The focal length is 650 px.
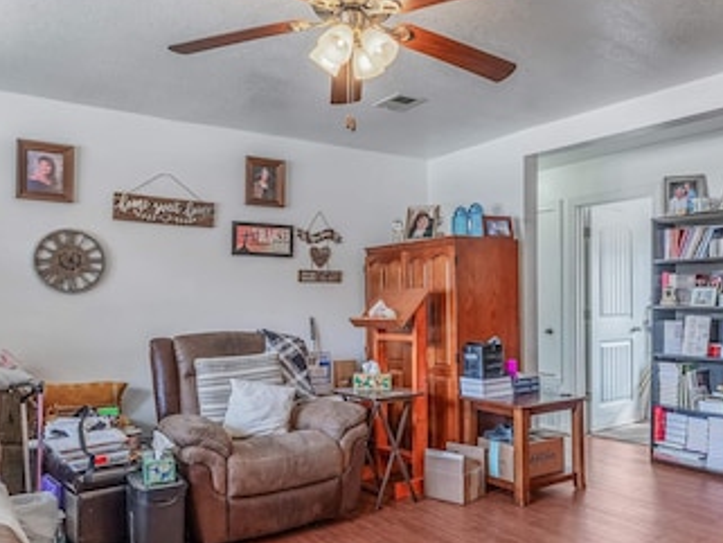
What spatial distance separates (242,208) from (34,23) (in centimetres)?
195

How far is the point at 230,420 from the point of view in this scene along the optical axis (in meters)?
3.72

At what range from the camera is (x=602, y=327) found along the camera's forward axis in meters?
5.61

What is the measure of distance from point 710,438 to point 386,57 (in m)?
3.61

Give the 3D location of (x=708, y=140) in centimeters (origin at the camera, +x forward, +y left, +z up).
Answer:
(457, -255, 95)

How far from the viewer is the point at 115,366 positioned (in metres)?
4.34

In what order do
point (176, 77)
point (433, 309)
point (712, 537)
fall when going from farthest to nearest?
1. point (433, 309)
2. point (176, 77)
3. point (712, 537)

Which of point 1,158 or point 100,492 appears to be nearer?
point 100,492

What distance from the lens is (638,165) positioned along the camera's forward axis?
5050mm

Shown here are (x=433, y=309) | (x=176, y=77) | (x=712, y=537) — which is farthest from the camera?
(x=433, y=309)

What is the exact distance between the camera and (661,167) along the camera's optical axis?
489cm

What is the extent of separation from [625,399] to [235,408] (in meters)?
3.82

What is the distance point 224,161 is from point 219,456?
91.7 inches

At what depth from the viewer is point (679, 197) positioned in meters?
4.56

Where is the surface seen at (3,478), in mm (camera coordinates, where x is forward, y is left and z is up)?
(3713, 1942, -1147)

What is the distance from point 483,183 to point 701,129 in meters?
1.63

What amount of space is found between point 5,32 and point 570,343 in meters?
4.53

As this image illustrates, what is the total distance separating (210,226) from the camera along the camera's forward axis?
4.71 meters

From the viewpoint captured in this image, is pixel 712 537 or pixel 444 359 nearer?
pixel 712 537

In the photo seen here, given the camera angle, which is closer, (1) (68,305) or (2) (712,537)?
(2) (712,537)

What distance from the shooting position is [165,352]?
3.95 meters

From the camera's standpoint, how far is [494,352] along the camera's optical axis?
415 centimetres

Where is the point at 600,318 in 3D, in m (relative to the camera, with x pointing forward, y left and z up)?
(5.60, -2.15, -0.43)
